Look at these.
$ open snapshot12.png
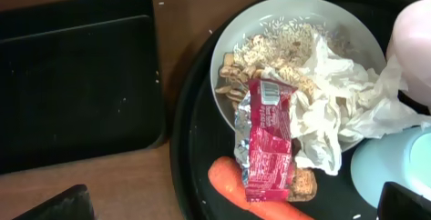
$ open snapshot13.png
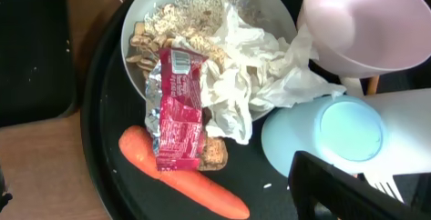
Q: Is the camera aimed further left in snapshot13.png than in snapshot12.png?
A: No
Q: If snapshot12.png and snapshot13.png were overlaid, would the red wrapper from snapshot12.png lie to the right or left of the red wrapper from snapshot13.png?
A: Right
